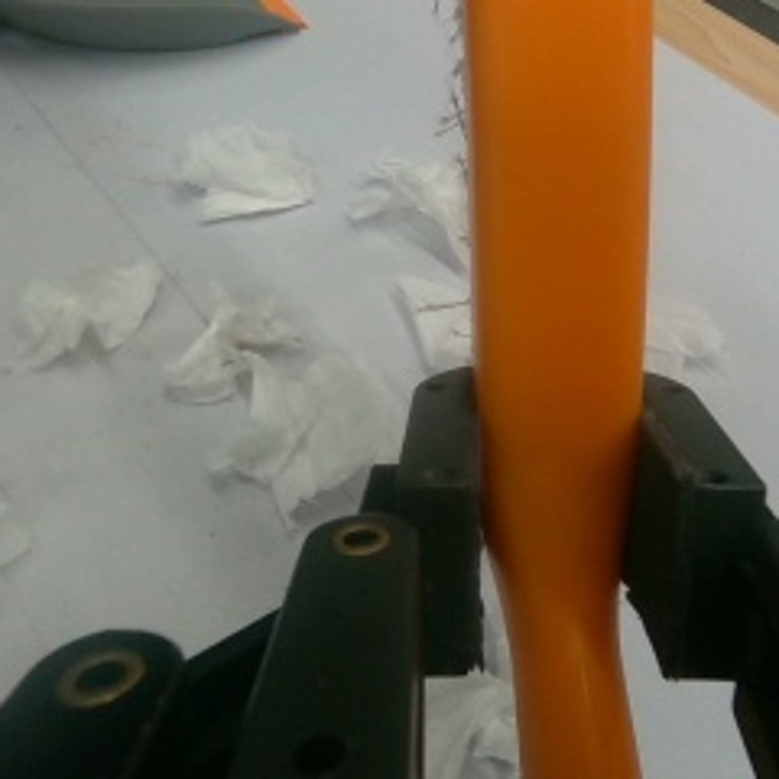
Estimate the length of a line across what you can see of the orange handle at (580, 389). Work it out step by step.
Real size ≈ 2.1 cm
Edges: (478, 389), (641, 389)
Size in pixels = 641 − 478 = 163 px
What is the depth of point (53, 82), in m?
0.326
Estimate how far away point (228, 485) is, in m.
0.224
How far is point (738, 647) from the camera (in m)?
0.078
